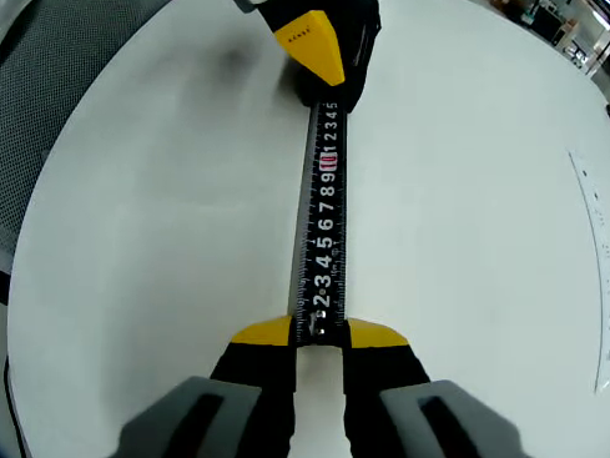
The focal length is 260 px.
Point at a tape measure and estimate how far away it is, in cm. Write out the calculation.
Position in the image: (323, 222)
Edge pixels: (301, 223), (346, 224)
Size in pixels = sqrt((346 - 301)**2 + (224 - 223)**2) = 45 px
Actual size ~ 2.3 cm
Depth = focal length * actual size / size in pixels = 260 * 2.3 / 45 = 13.3 cm
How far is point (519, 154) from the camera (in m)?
0.203
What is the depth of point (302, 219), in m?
0.147
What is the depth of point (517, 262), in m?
0.154
